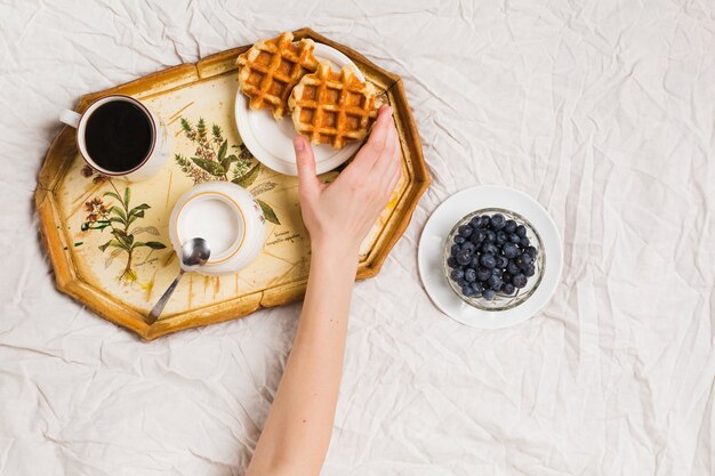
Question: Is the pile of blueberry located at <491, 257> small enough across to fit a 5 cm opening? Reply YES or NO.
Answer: NO

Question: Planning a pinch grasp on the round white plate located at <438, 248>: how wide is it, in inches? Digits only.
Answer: 6.4

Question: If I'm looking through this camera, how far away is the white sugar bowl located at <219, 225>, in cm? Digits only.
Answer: 82.5

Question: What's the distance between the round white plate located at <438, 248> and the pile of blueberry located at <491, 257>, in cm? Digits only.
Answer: 8.1

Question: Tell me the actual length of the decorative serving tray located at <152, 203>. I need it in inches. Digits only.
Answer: 17.0

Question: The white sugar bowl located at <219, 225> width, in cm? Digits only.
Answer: 10.1

